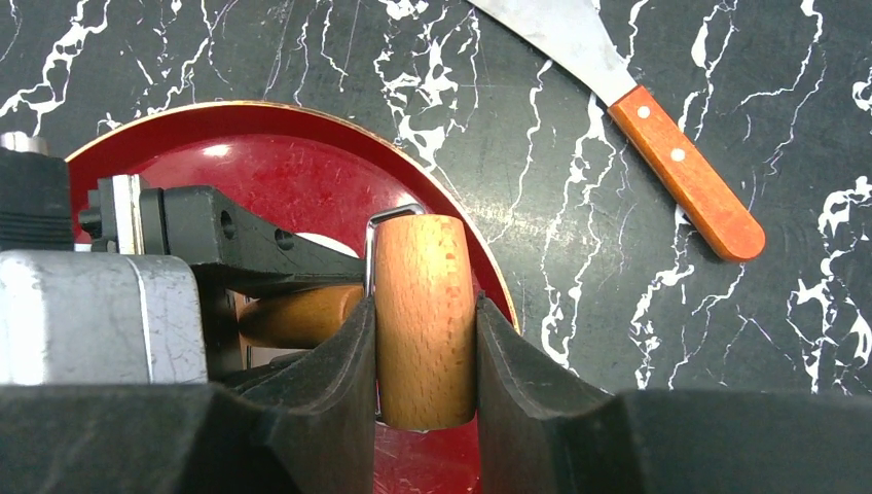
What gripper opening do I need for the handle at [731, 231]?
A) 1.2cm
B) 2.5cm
B) 2.5cm
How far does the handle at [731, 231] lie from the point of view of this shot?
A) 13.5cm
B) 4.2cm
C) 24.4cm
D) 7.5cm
C) 24.4cm
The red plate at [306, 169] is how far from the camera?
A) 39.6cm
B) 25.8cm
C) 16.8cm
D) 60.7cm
B) 25.8cm
